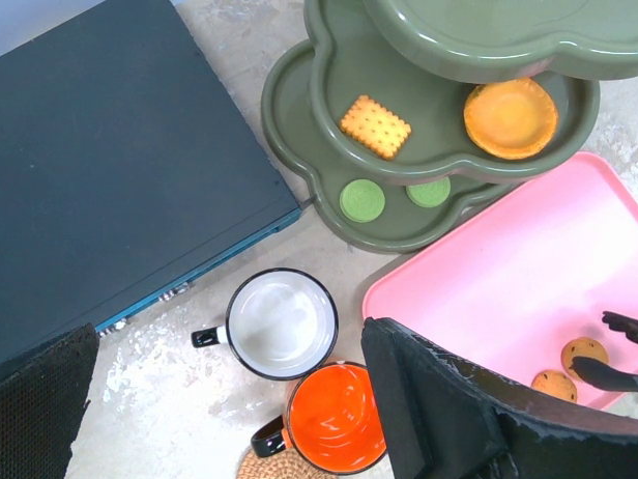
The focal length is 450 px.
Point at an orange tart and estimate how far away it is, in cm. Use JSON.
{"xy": [511, 114], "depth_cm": 31.2}
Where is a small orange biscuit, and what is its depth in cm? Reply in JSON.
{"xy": [371, 123], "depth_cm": 32.6}
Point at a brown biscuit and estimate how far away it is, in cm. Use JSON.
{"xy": [584, 346], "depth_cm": 43.5}
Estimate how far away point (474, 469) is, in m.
0.079
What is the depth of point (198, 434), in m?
0.431
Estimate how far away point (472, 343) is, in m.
0.442
